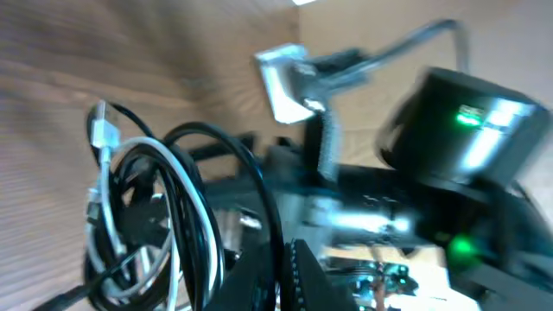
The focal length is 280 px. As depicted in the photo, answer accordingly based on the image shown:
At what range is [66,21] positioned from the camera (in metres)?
0.284

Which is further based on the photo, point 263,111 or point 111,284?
point 263,111

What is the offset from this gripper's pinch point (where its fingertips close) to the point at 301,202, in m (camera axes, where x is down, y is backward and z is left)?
(-0.010, -0.050, -0.013)

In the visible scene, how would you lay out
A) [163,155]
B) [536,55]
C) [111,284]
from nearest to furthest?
[163,155]
[111,284]
[536,55]

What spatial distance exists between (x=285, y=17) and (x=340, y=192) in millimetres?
770

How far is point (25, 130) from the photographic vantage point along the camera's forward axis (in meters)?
0.251

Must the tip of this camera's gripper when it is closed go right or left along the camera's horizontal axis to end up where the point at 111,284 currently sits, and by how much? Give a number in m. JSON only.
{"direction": "left", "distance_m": 0.090}

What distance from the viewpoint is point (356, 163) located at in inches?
34.76

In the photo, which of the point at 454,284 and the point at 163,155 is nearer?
the point at 163,155

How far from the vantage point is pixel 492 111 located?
143mm

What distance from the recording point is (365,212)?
0.572 feet

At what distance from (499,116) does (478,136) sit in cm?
1.4

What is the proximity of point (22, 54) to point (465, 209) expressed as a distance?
1.238 feet

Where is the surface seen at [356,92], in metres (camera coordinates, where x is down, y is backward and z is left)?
(-0.196, -0.858, -0.239)

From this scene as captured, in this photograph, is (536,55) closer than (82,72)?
No

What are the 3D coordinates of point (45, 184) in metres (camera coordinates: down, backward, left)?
(0.027, -0.264, 0.222)

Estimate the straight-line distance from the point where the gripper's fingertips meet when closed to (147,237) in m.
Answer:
0.082

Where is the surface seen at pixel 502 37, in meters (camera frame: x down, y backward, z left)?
(-0.290, -0.680, -0.548)

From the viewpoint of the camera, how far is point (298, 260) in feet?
0.251

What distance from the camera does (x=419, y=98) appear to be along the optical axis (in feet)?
0.519

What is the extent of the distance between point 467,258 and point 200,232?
6.05 inches

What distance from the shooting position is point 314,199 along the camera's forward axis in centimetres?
15.1

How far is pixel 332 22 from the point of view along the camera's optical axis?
0.861m

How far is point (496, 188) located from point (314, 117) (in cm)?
11.7

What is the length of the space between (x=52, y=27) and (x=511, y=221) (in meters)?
0.410

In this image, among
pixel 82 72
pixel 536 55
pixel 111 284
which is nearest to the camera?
pixel 111 284

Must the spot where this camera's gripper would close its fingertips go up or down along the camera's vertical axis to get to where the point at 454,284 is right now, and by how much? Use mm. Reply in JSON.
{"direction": "down", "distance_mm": 45}
